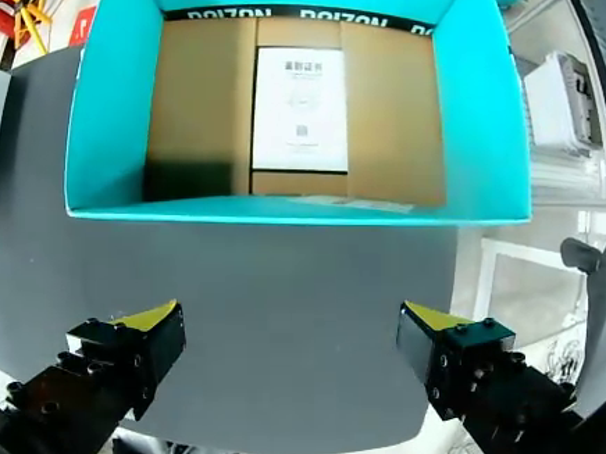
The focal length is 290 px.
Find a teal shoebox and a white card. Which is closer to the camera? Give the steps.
Teal shoebox: pixel (110, 86), depth ≈ 24.0 cm
White card: pixel (300, 110), depth ≈ 34.7 cm
Compare the depths: 24.0 < 34.7
Closer to the camera: teal shoebox
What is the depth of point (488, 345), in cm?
6.5
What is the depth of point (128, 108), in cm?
28.5
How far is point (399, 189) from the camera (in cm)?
34.7
